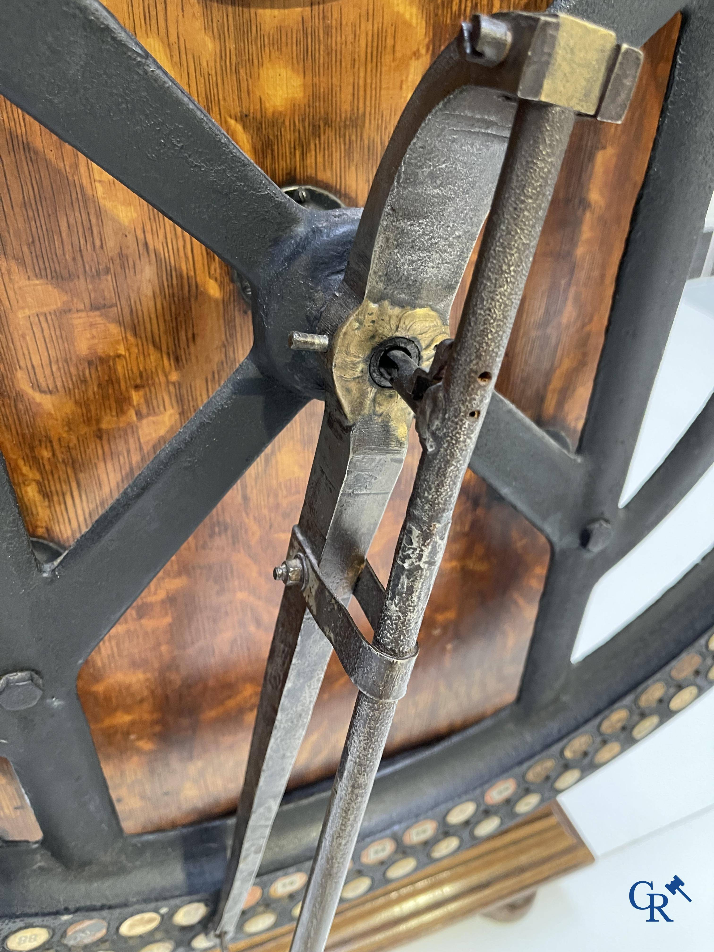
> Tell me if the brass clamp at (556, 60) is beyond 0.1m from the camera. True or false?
true
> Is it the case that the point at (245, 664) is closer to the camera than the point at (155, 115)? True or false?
false
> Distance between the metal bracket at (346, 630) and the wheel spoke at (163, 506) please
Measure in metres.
roughly 0.099m
